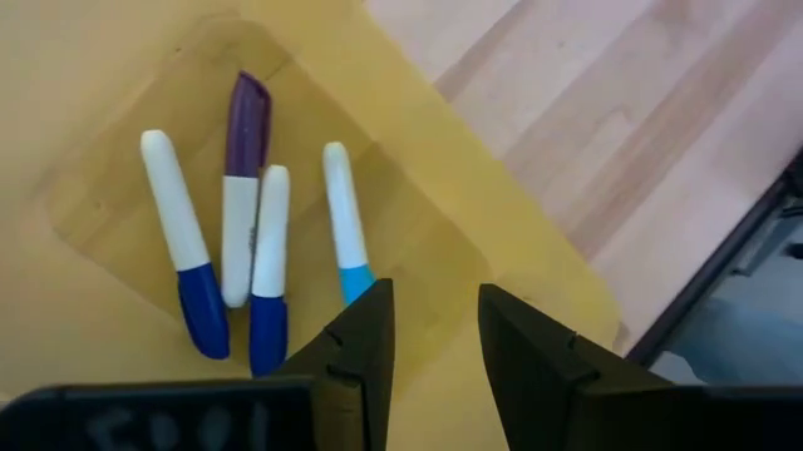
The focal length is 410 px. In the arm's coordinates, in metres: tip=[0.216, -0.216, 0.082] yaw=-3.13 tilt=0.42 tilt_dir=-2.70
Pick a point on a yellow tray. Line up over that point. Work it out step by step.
Yellow tray: at (414, 226)
Where the gripper would land: (370, 248)
Offset right in the picture ≈ 0.023 m
Offset up in the picture ≈ 0.007 m
Picture right, in the arm's axes = (cos(yaw), sin(yaw)) = (cos(-3.13), sin(-3.13)) = (-1.000, -0.012)
Picture up, in the arm's axes = (-sin(yaw), cos(yaw)) = (0.012, -1.000)
Move = offset right × picture right + offset up × picture up = 0.023 × (-1.000, -0.012) + 0.007 × (0.012, -1.000) = (-0.023, -0.007) m
Target = tip + move = (0.216, -0.216) + (-0.023, -0.007) = (0.193, -0.223) m
Length of the move = √((-0.023)² + (-0.007)²) = 0.024 m
Already lined up (within 0.02 m)? 0.024 ≥ 0.02, so no
